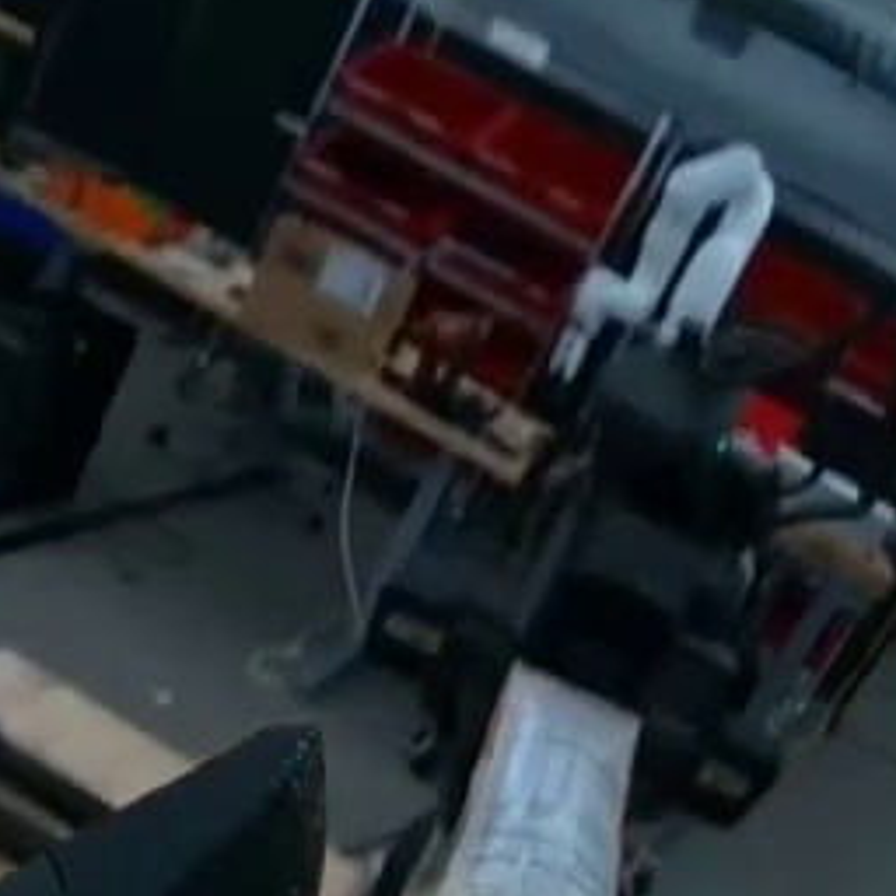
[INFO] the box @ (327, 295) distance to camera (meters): 2.730
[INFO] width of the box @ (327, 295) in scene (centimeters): 35.4
